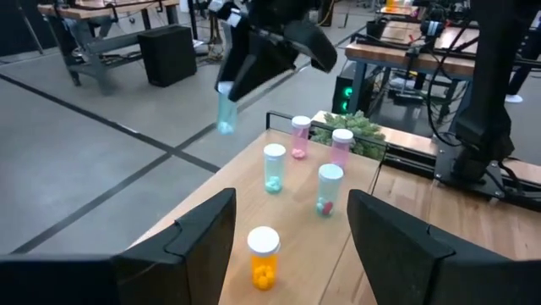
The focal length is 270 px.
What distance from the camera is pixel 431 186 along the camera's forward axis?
58.8cm

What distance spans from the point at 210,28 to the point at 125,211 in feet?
12.08

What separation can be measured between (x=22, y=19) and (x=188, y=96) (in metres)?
2.65

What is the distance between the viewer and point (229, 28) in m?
0.32

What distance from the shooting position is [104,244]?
1.44 metres

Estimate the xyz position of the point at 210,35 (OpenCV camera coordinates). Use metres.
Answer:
(-0.962, -1.872, 4.279)

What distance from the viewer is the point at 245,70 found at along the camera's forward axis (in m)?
0.32

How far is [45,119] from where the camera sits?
2505 millimetres

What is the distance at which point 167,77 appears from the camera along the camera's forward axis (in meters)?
3.12

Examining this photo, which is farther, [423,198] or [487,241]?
[423,198]

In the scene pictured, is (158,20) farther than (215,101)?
Yes

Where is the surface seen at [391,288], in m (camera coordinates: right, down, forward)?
(0.034, 0.038, 0.077)

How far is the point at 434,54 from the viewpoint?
4.661 feet

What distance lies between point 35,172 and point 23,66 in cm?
269.0

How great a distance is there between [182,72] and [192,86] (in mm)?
277

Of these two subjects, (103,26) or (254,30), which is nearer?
(254,30)

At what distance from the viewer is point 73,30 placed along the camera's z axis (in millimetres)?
2795
